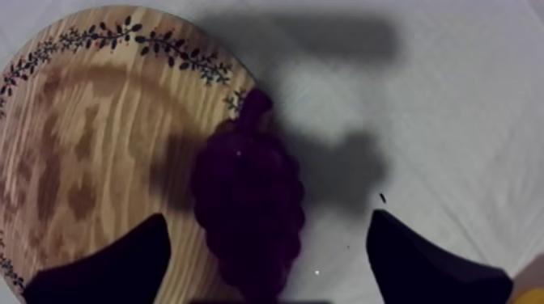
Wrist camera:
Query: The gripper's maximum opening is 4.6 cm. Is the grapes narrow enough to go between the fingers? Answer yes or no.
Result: no
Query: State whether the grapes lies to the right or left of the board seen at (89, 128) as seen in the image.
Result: right
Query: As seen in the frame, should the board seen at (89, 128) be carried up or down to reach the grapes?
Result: down
